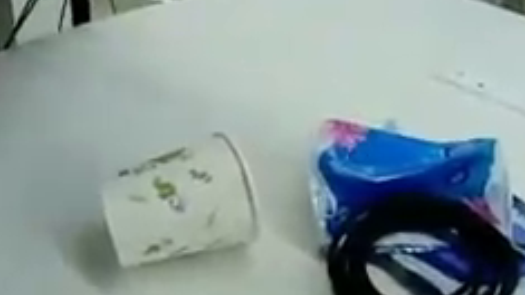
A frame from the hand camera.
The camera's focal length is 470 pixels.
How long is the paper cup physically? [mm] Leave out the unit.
82
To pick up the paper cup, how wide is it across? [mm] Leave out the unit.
58
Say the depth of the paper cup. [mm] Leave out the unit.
252
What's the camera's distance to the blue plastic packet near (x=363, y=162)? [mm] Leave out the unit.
314
